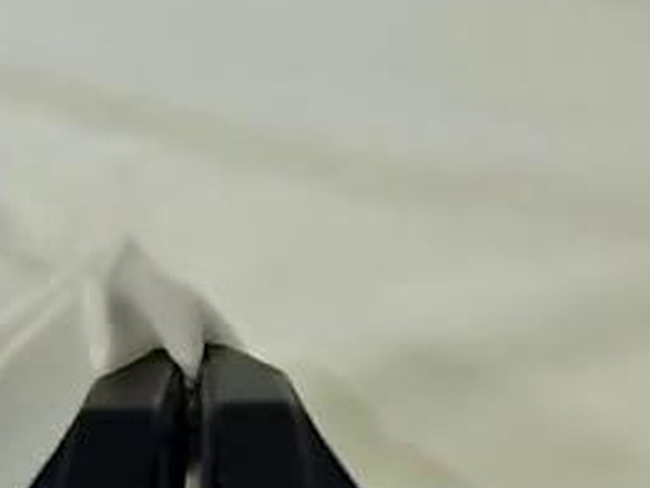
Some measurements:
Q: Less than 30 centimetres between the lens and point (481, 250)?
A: yes
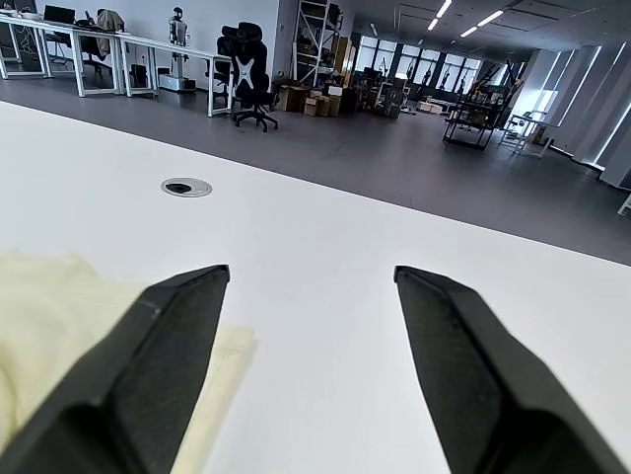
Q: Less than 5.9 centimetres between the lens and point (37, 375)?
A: no
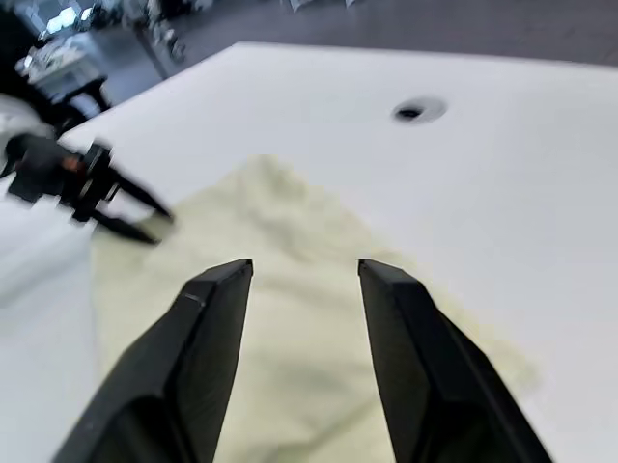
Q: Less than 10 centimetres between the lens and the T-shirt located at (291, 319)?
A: no
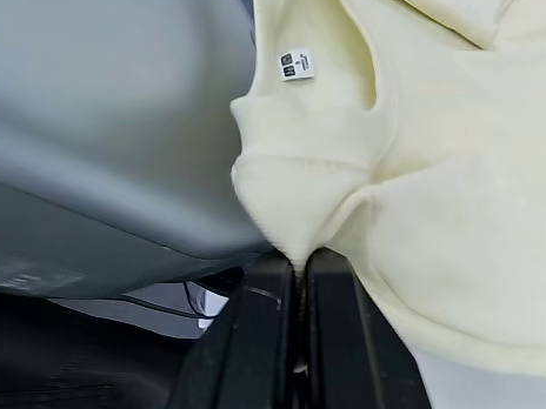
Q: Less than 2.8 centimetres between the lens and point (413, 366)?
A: no
